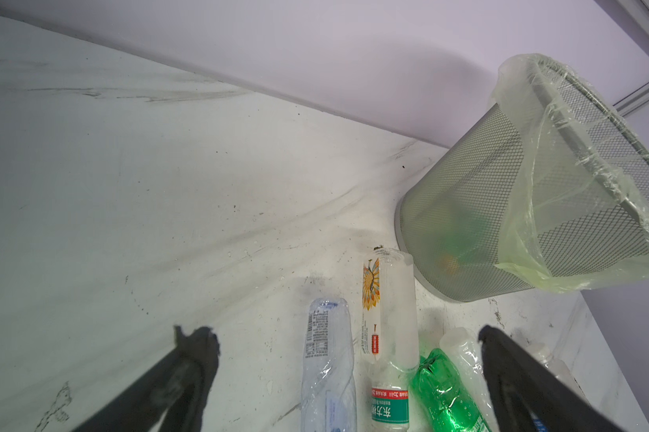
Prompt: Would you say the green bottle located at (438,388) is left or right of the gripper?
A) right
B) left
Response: A)

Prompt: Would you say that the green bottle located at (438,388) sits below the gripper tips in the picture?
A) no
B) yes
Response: B)

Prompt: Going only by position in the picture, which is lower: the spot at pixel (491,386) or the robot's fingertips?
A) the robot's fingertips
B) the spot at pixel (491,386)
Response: B)

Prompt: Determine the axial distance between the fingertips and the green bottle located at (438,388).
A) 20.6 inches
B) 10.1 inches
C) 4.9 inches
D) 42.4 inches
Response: C)

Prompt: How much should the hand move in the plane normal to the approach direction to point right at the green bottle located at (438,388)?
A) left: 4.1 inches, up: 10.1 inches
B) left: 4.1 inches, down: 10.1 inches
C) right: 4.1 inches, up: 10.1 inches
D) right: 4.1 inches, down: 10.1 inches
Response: D)

